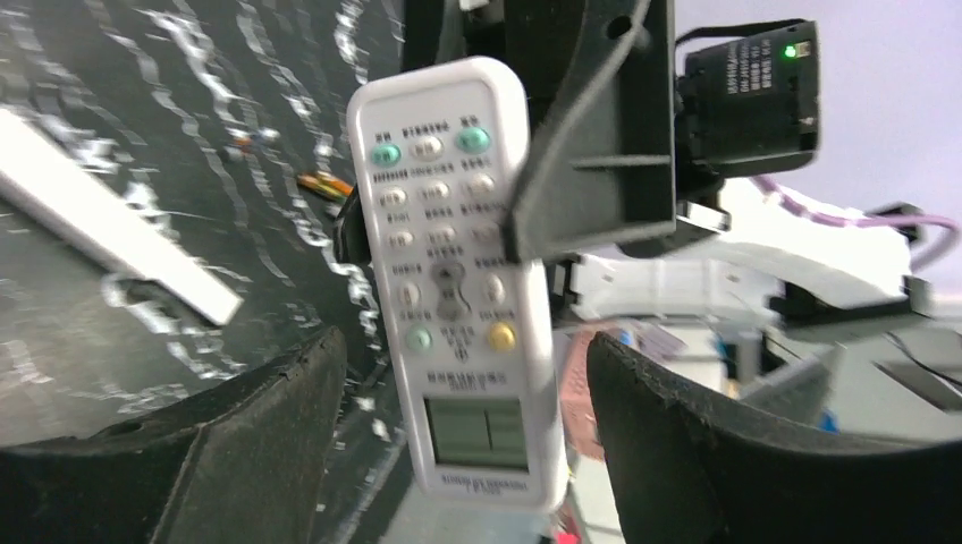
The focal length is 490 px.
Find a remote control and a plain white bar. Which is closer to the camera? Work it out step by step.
Remote control: at (439, 116), depth ~ 12.4 cm
Plain white bar: at (48, 186), depth ~ 23.2 cm
Compare the depths: 12.4 < 23.2
Answer: remote control
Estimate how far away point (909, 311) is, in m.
0.36
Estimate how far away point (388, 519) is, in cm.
48.3
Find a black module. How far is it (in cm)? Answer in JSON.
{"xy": [747, 125], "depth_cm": 21.6}
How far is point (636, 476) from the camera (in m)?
0.10
